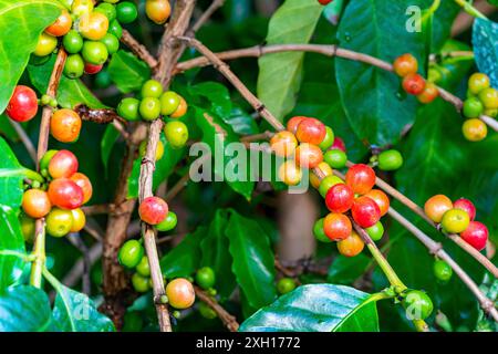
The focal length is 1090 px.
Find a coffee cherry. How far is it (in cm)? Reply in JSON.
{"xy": [22, 104], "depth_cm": 46.1}
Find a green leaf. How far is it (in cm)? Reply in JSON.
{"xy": [317, 311], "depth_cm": 46.2}
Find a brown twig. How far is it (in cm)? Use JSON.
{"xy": [218, 310], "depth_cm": 56.0}
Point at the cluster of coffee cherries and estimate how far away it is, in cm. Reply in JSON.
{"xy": [352, 207], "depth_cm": 47.3}
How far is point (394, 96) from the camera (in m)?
0.600
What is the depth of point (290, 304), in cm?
46.3
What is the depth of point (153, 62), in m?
0.558
